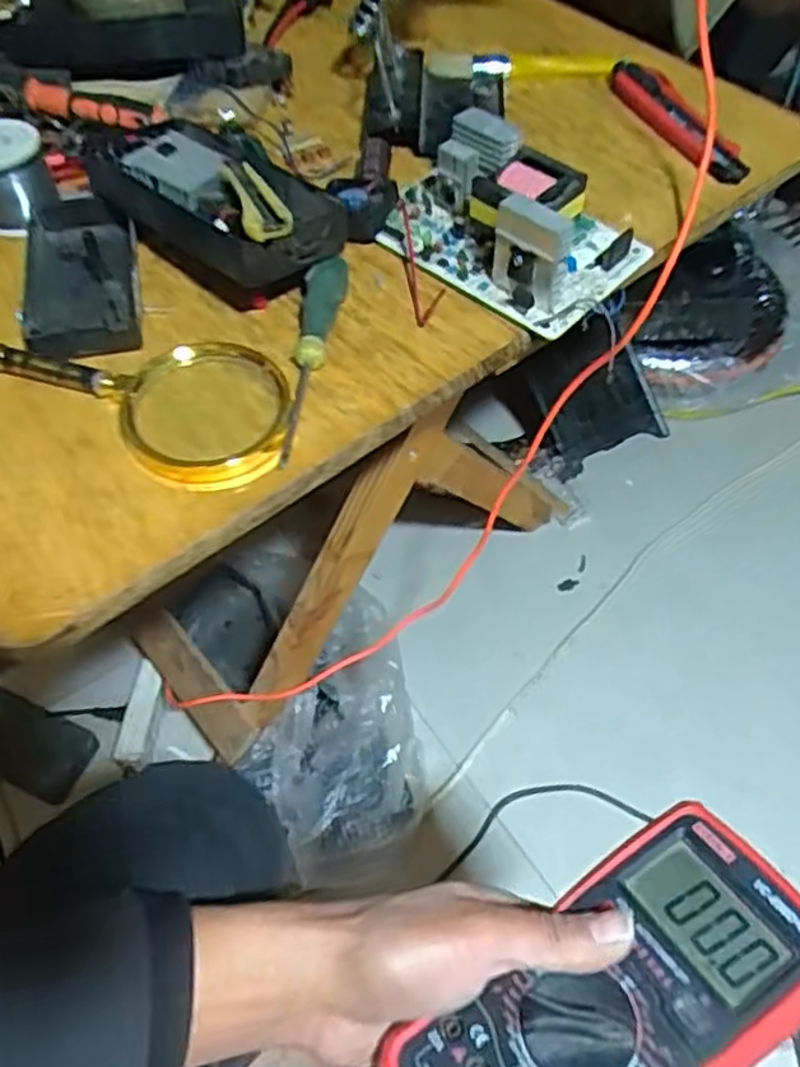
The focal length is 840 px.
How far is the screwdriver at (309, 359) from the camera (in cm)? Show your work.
Edge pixels: (332, 257), (280, 466)
Actual span across the line of sight ≈ 12.3 cm
Span in pixels = √((332 - 280)² + (466 - 257)²) = 215 px
Distance = focal length · actual span / span in pixels = 840 · 12.3 / 215 = 48.1 cm
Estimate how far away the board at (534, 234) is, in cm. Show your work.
Edge pixels: (437, 149), (627, 281)
Actual span across the line of sight ≈ 14.4 cm
Span in pixels = √((627 - 437)² + (281 - 149)²) = 231 px
Distance = focal length · actual span / span in pixels = 840 · 14.4 / 231 = 52.4 cm
